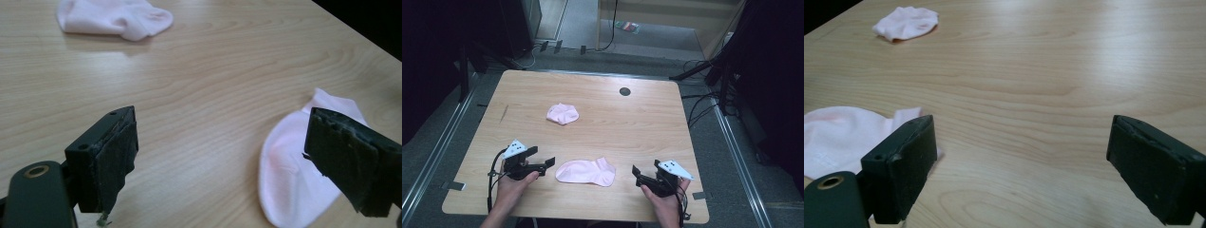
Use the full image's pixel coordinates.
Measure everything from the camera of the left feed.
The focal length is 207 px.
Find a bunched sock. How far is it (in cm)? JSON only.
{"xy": [114, 16], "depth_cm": 20.7}
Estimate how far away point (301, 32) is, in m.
0.368
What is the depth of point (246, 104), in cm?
20.5
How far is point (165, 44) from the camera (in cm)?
23.0
